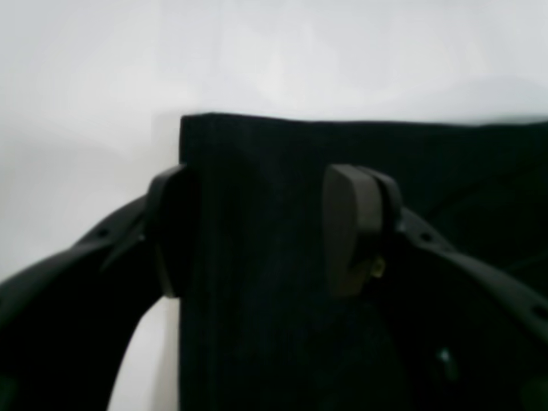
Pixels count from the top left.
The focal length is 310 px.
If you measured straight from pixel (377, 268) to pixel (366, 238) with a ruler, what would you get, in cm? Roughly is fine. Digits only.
1
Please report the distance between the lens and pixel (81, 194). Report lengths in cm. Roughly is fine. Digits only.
15
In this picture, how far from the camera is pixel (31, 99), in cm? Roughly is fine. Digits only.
17
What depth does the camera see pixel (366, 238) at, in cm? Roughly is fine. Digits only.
8
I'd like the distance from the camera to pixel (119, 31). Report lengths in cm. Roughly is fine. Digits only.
17
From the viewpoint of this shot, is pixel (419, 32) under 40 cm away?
Yes
